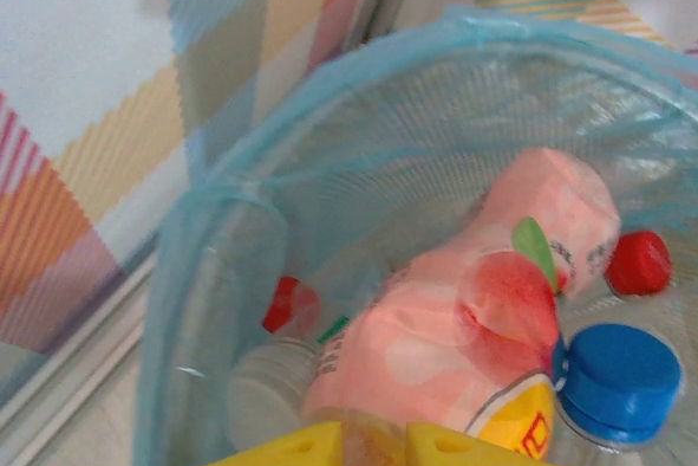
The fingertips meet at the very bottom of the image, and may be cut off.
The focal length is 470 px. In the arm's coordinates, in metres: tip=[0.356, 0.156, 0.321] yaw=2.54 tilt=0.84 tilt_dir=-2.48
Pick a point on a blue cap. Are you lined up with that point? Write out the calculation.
Blue cap: at (618, 395)
Going straight down, the gripper lands at: (359, 444)
Gap right in the picture ≈ 0.073 m
Gap up in the picture ≈ 0.012 m
Picture right, in the arm's axes = (cos(yaw), sin(yaw)) = (cos(2.54), sin(2.54)) = (-0.824, 0.566)
Picture up, in the arm's axes = (-sin(yaw), cos(yaw)) = (-0.566, -0.824)
Move = gap right × picture right + gap up × picture up = 0.073 × (-0.824, 0.566) + 0.012 × (-0.566, -0.824) = (-0.067, 0.031) m
Target = tip + move = (0.356, 0.156) + (-0.067, 0.031) = (0.289, 0.187) m
Length of the move = √((-0.067)² + 0.031²) = 0.074 m
Lined up (within 0.02 m)? 0.074 ≥ 0.02, so no
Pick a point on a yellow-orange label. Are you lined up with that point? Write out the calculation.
Yellow-orange label: at (515, 421)
Going straight down, the gripper lands at: (359, 444)
Gap right in the picture ≈ 0.035 m
Gap up in the picture ≈ 0.005 m
Picture right, in the arm's axes = (cos(yaw), sin(yaw)) = (cos(2.54), sin(2.54)) = (-0.824, 0.566)
Picture up, in the arm's axes = (-sin(yaw), cos(yaw)) = (-0.566, -0.824)
Move = gap right × picture right + gap up × picture up = 0.035 × (-0.824, 0.566) + 0.005 × (-0.566, -0.824) = (-0.032, 0.016) m
Target = tip + move = (0.356, 0.156) + (-0.032, 0.016) = (0.324, 0.172) m
Length of the move = √((-0.032)² + 0.016²) = 0.036 m
Lined up (within 0.02 m)? 0.036 ≥ 0.02, so no
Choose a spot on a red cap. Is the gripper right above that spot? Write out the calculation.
Red cap: at (639, 271)
Going straight down, the gripper lands at: (359, 444)
Gap right in the picture ≈ 0.152 m
Gap up in the picture ≈ 0.073 m
Picture right, in the arm's axes = (cos(yaw), sin(yaw)) = (cos(2.54), sin(2.54)) = (-0.824, 0.566)
Picture up, in the arm's axes = (-sin(yaw), cos(yaw)) = (-0.566, -0.824)
Move = gap right × picture right + gap up × picture up = 0.152 × (-0.824, 0.566) + 0.073 × (-0.566, -0.824) = (-0.167, 0.026) m
Target = tip + move = (0.356, 0.156) + (-0.167, 0.026) = (0.189, 0.182) m
Length of the move = √((-0.167)² + 0.026²) = 0.169 m
Lined up (within 0.02 m)? 0.169 ≥ 0.02, so no
